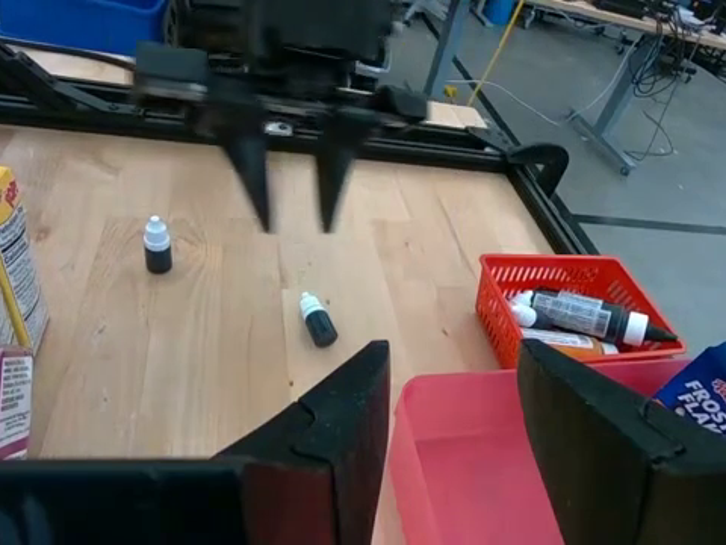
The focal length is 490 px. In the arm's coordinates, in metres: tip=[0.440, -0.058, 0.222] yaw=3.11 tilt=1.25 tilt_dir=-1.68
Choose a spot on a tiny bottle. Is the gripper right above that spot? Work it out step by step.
Tiny bottle: pixel (158, 256)
Going straight down, the gripper lands: below the picture
Gap right in the picture ≈ -0.163 m
Gap up in the picture ≈ 0.222 m
Picture right, in the arm's axes = (cos(yaw), sin(yaw)) = (cos(3.11), sin(3.11)) = (-1.000, 0.032)
Picture up, in the arm's axes = (-sin(yaw), cos(yaw)) = (-0.032, -1.000)
Move = gap right × picture right + gap up × picture up = -0.163 × (-1.000, 0.032) + 0.222 × (-0.032, -1.000) = (0.156, -0.227) m
Target = tip + move = (0.440, -0.058) + (0.156, -0.227) = (0.596, -0.285) m
Distance to move = √(0.156² + (-0.227)²) = 0.275 m
Lined up (within 0.02 m)? 0.275 ≥ 0.02, so no
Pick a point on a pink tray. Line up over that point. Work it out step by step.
Pink tray: pixel (471, 497)
Going straight down, the gripper lands: below the picture
Gap right in the picture ≈ 0.084 m
Gap up in the picture ≈ 0.082 m
Picture right, in the arm's axes = (cos(yaw), sin(yaw)) = (cos(3.11), sin(3.11)) = (-1.000, 0.032)
Picture up, in the arm's axes = (-sin(yaw), cos(yaw)) = (-0.032, -1.000)
Move = gap right × picture right + gap up × picture up = 0.084 × (-1.000, 0.032) + 0.082 × (-0.032, -1.000) = (-0.087, -0.079) m
Target = tip + move = (0.440, -0.058) + (-0.087, -0.079) = (0.353, -0.137) m
Distance to move = √((-0.087)² + (-0.079)²) = 0.118 m
Lined up already (within 0.02 m)? 0.118 ≥ 0.02, so no
